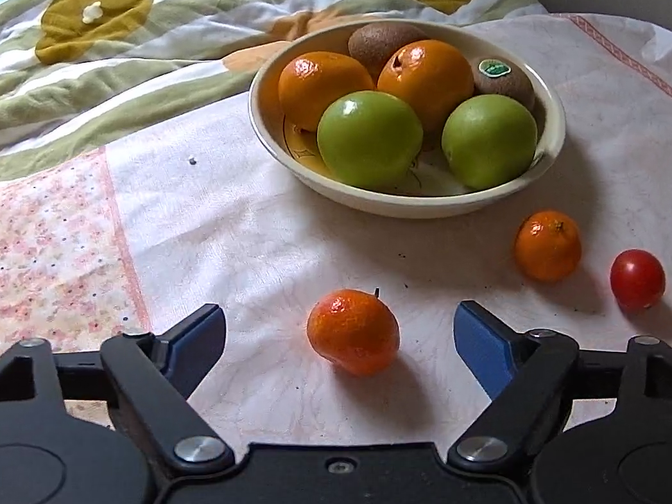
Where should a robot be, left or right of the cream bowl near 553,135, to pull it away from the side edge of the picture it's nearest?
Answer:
Left
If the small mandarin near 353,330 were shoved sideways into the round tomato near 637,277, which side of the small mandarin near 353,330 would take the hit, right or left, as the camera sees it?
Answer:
Right
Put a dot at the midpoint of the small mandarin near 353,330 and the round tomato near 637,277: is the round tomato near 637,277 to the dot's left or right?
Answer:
Right
